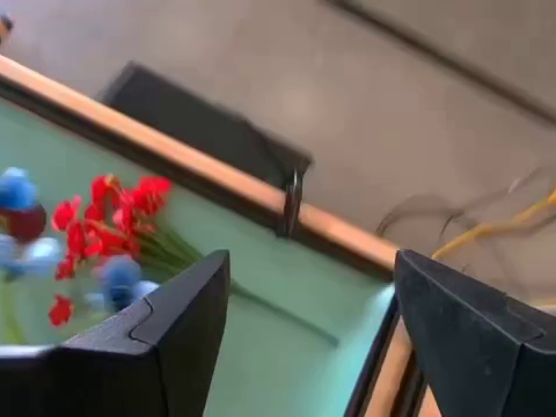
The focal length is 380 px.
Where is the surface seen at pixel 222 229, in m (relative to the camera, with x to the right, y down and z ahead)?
(-0.059, 0.023, 0.411)

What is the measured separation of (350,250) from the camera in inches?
16.37

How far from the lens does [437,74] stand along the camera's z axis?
4.933 feet

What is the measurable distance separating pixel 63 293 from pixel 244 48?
4.048 ft

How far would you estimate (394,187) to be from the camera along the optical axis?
4.488 ft

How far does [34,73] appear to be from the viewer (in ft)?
1.373

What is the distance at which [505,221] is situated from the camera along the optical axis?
1402mm

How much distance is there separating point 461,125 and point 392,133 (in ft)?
1.007

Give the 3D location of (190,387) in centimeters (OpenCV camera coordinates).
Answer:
(-1.7, 3.5, 7.4)

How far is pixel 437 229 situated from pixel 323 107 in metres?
0.615

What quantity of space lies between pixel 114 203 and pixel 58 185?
0.239ft

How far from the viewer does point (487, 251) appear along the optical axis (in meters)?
1.368

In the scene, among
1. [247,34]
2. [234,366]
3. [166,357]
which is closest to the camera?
[166,357]

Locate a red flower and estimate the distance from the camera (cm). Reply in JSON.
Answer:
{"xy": [112, 239], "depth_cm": 35.8}

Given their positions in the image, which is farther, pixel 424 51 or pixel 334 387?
pixel 424 51

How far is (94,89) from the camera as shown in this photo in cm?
129.1

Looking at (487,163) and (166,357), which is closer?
(166,357)

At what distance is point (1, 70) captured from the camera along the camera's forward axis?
40.6cm
